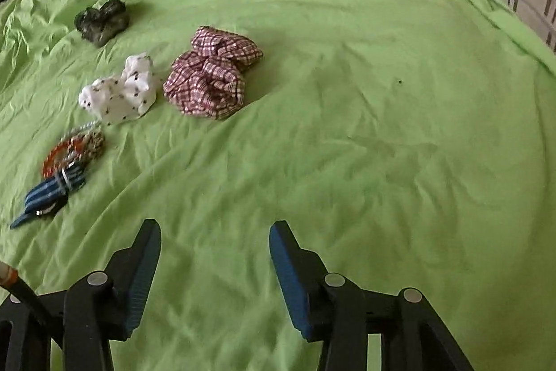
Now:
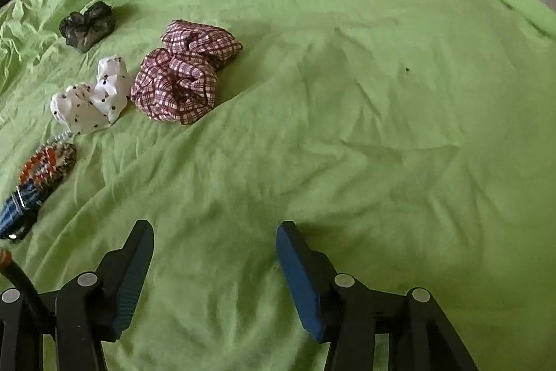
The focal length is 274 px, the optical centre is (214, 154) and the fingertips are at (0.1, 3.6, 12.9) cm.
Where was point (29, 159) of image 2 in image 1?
[53, 146]
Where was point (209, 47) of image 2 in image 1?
[236, 53]
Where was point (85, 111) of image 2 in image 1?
[116, 104]
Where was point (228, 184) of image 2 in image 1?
[258, 167]
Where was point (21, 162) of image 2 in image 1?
[44, 150]
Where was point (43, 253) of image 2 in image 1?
[82, 232]
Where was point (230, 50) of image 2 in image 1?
[254, 57]
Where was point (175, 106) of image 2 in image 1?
[212, 104]
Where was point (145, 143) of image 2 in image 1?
[178, 133]
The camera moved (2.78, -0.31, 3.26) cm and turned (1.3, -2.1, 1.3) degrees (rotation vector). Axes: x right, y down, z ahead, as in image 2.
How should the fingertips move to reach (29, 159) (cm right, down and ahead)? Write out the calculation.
Same point in image 1: (53, 146)
Lens distortion: too large to triangulate
Depth by eye ≈ 25.0 cm
Right of the camera ≈ -20.3 cm
Down from the camera ≈ 0.5 cm
From the fingertips = (right, down, depth) - fingertips = (-20.3, 0.5, 25.0) - (0.1, 3.6, 12.9) = (-20.4, -3.1, 12.1) cm
Is that point where the fingertips would close? no
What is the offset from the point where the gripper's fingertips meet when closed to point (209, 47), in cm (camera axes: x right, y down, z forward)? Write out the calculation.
Same point in image 1: (236, 53)
Lens distortion: small
With the camera's turn undone = (236, 53) rotated by (-1.3, 2.1, -1.3) degrees = (244, 59)
Shift in x = 244 - 209 = 35 px
Pixels from centre = 244 - 214 = 30 px
Depth = (focal length * move right - pixels from centre * move ahead) / shift = (274 * 2.78 - 30 * 3.26) / 35 = (761.72 - 97.8) / 35 = 663.92 / 35 = 19.0 cm
Right of the camera ≈ -0.4 cm
Down from the camera ≈ -7.8 cm
From the fingertips = (right, down, depth) - fingertips = (-0.4, -7.8, 19.0) - (0.1, 3.6, 12.9) = (-0.5, -11.4, 6.1) cm
Is that point where the fingertips would close? no
